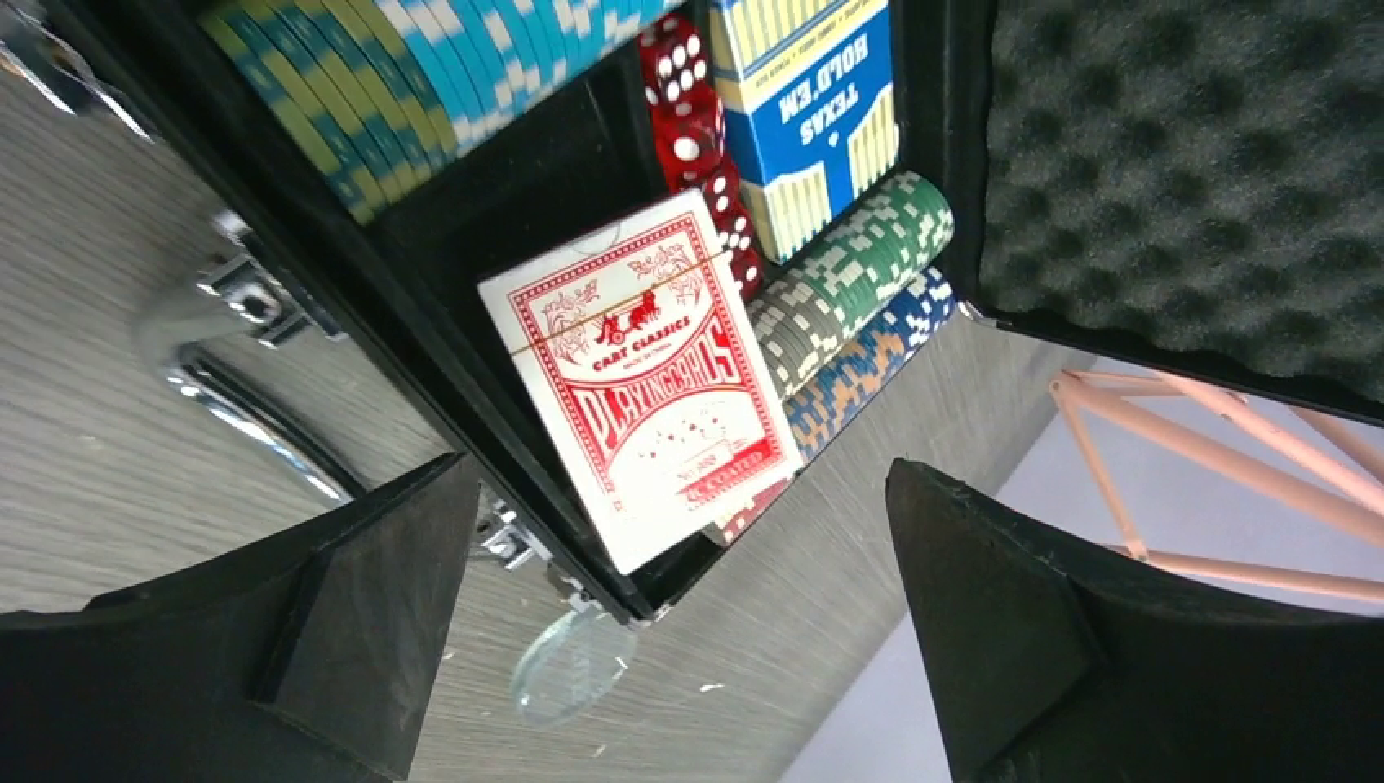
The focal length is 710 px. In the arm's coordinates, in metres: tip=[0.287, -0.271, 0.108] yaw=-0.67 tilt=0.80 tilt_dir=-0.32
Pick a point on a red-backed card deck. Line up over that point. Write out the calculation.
Red-backed card deck: pixel (617, 314)
Spot straight below the gripper: (532, 375)
Offset right in the picture ≈ 0.025 m
Offset up in the picture ≈ 0.010 m
Picture right, in the arm's axes = (cos(yaw), sin(yaw)) = (cos(-0.67), sin(-0.67)) = (0.784, -0.621)
Picture up, in the arm's axes = (-sin(yaw), cos(yaw)) = (0.621, 0.784)
Move = offset right × picture right + offset up × picture up = 0.025 × (0.784, -0.621) + 0.010 × (0.621, 0.784) = (0.026, -0.008) m
New position = tip + move = (0.287, -0.271) + (0.026, -0.008) = (0.313, -0.279) m
Length of the move = √(0.026² + (-0.008)²) = 0.027 m
Lined up before moving (within 0.02 m)? 0.027 ≥ 0.02, so no
